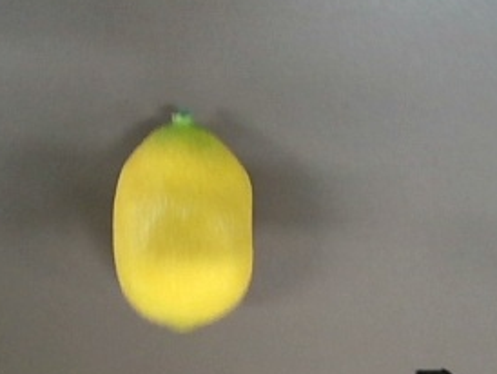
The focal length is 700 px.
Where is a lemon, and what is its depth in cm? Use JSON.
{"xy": [182, 229], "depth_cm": 27.0}
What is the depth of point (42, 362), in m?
0.35
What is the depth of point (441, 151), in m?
0.32
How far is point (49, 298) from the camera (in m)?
0.34
